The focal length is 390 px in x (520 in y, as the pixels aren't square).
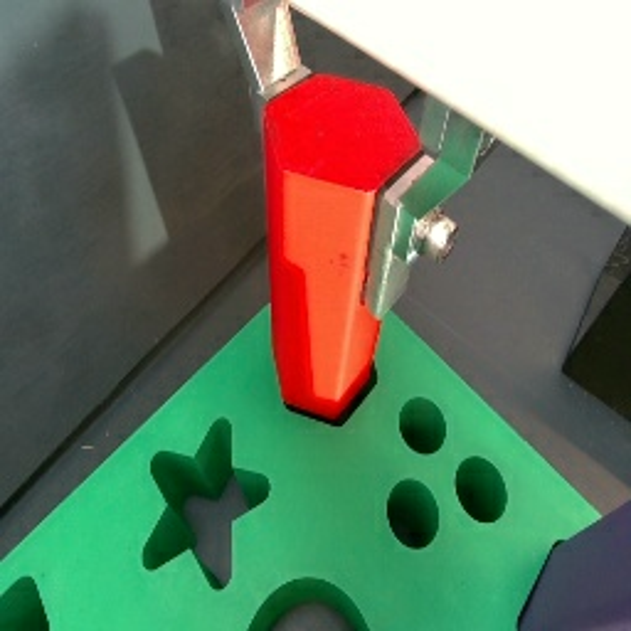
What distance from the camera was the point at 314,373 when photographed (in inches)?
6.10

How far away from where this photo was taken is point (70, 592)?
154mm

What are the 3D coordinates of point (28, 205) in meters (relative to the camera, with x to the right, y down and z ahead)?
(-0.161, -0.049, 0.220)

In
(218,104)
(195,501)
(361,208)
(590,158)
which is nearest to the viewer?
(590,158)

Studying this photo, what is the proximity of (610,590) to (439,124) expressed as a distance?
10.4 centimetres

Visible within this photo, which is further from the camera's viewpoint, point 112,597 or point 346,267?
point 112,597

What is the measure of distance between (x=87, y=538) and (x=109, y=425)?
0.09 meters

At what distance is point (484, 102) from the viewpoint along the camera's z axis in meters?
0.07

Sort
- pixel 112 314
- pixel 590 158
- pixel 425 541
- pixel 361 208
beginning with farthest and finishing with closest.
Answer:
pixel 112 314 → pixel 425 541 → pixel 361 208 → pixel 590 158

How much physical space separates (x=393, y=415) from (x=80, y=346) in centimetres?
18.8

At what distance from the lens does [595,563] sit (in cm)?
11.9

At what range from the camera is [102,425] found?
9.52 inches

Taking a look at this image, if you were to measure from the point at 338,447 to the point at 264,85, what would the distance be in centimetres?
11.8

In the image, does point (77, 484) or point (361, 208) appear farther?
point (77, 484)

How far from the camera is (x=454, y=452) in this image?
175 millimetres

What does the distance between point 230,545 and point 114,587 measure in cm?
6.3

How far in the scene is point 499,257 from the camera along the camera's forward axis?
294 mm

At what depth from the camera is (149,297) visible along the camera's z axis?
0.26 meters

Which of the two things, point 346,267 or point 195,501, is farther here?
point 195,501

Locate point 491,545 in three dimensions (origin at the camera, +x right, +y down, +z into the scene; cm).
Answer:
(7.5, 7.0, 15.7)

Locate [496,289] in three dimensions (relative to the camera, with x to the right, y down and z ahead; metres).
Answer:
(0.137, -0.016, 0.280)

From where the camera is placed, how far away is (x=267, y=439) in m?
0.18

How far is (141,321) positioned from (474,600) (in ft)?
0.72
